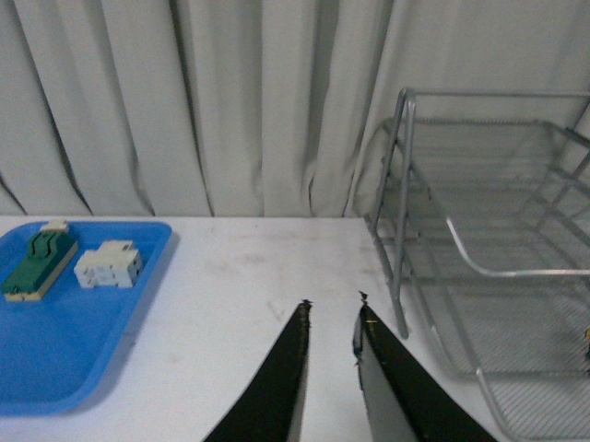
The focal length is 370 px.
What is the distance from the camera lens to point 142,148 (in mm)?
568

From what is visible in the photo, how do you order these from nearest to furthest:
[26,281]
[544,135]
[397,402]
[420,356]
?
[397,402], [420,356], [26,281], [544,135]

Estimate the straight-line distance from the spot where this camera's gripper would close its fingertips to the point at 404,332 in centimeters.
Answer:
37.9

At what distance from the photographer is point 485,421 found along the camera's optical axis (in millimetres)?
344

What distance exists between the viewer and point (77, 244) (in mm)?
573

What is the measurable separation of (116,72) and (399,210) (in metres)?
0.418

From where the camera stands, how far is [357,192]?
0.634 m

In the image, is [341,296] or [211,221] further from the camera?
[211,221]

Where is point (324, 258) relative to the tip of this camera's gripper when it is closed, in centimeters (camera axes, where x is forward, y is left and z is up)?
(47.5, -3.8, -2.9)

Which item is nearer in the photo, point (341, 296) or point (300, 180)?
point (341, 296)

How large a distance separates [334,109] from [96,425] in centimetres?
47.3

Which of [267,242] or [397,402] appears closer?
[397,402]

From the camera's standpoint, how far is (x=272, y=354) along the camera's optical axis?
7.6 centimetres

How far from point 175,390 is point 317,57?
1.471 feet

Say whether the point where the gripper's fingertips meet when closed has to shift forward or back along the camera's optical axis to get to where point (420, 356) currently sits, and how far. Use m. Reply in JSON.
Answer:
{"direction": "forward", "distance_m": 0.320}

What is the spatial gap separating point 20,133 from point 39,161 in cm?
4.9

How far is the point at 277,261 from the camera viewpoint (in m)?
0.568

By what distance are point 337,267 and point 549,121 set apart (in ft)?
1.277

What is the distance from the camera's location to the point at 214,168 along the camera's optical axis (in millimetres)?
596

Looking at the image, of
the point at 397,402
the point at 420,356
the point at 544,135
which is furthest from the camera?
the point at 544,135

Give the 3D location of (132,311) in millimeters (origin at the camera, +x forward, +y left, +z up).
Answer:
(440, 195, -103)

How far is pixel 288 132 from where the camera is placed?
54.9 cm

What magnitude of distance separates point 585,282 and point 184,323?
564 mm

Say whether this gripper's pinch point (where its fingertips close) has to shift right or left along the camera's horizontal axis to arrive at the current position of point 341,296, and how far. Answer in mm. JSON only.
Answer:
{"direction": "right", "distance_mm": 56}

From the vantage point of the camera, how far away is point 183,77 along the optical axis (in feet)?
1.743

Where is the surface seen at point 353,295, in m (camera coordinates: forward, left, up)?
(0.509, -0.081, -0.095)

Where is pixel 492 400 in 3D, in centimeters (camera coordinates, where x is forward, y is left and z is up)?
(26.5, -14.4, -12.7)
